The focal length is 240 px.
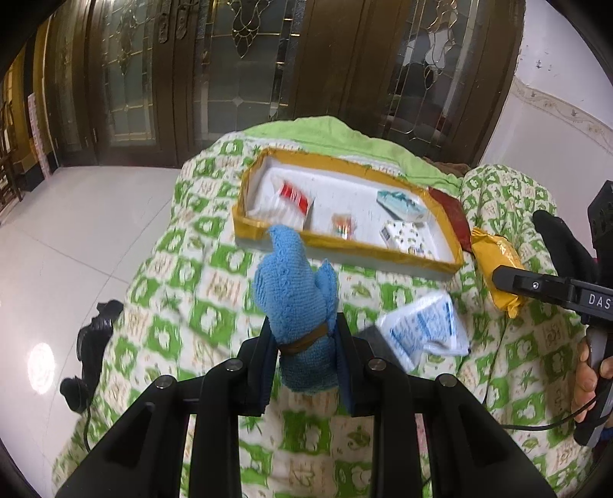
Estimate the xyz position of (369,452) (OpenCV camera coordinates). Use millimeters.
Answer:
(53, 165, 143)

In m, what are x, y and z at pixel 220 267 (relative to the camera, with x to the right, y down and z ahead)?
(-0.090, 0.010, 0.238)

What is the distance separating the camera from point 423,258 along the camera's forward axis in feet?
0.816

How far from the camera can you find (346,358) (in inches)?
3.31

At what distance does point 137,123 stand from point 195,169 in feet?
4.094

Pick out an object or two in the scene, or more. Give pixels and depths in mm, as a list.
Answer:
- blue-printed white pouch [425, 328]: 203 mm
- green-and-white quilt [180, 306]: 201 mm
- rolled blue towel [295, 291]: 94 mm
- cracker packet [496, 264]: 140 mm
- gold-rimmed white tray [344, 247]: 243 mm

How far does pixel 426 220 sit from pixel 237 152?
1.105 ft

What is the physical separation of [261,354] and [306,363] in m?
0.022

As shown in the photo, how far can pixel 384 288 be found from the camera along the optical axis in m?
0.263

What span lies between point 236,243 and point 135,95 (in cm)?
144.7

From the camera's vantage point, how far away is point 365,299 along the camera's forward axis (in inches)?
9.71

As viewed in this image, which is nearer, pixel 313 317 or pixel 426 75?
pixel 313 317

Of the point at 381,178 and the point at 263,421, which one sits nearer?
the point at 263,421

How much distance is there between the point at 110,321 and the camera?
1.603ft

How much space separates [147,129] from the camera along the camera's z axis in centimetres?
103.0

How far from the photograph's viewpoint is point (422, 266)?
10.36 inches

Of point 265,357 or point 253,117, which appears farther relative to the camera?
point 253,117

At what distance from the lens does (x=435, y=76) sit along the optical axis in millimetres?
691
